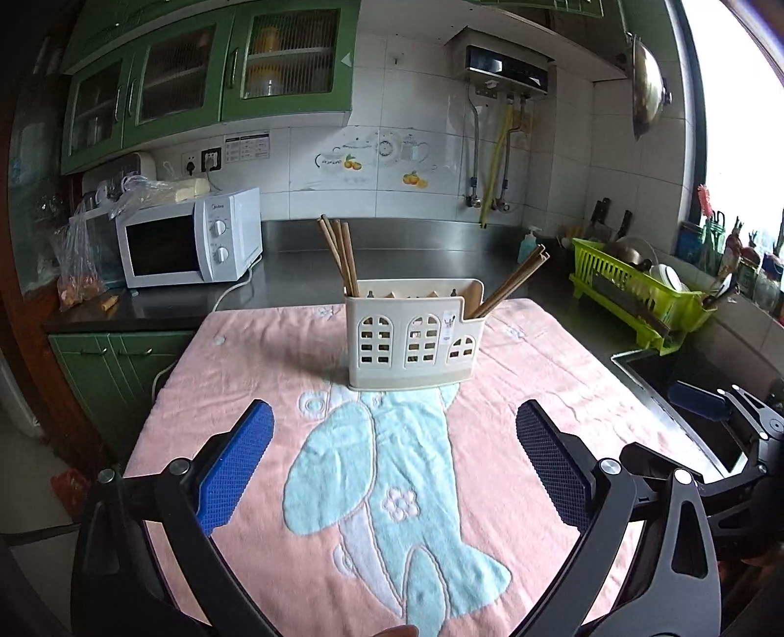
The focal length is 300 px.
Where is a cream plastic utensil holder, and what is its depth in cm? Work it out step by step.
Position in the image: (415, 339)
Opposite edges: (415, 279), (416, 388)
Size in the image = sqrt((416 - 415)^2 + (388 - 279)^2) = 109 px
True size ≈ 15.7 cm
Distance = focal length * true size / size in the image = 300 * 15.7 / 109 = 43.2 cm
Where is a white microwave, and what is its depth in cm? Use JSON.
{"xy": [205, 239], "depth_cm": 68.0}
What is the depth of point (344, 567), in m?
0.201
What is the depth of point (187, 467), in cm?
6.2
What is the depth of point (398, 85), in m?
0.889
